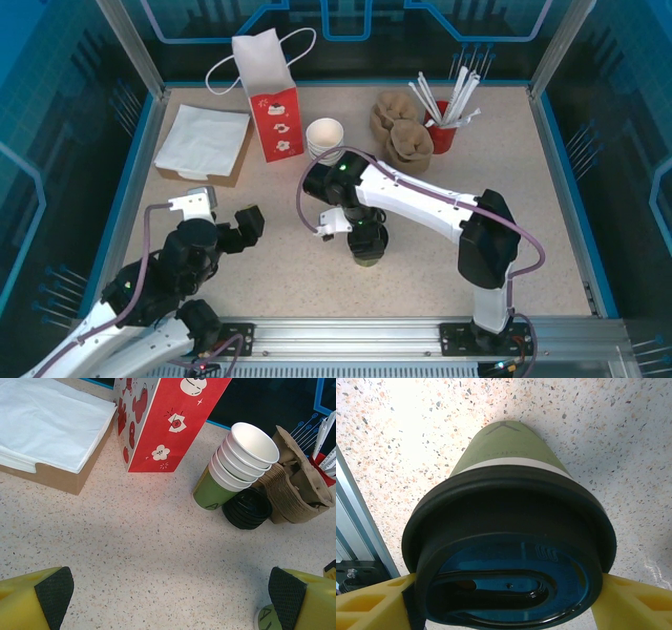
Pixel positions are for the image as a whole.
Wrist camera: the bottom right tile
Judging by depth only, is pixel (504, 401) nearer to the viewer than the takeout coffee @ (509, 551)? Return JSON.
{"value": false}

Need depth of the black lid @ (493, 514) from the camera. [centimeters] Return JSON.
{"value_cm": 6.0}

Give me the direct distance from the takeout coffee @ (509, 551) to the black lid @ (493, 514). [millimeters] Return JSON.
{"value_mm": 14}

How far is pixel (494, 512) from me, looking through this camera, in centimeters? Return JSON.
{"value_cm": 6.0}

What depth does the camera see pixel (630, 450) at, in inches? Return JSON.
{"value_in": 7.0}

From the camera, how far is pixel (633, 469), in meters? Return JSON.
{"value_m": 0.191}

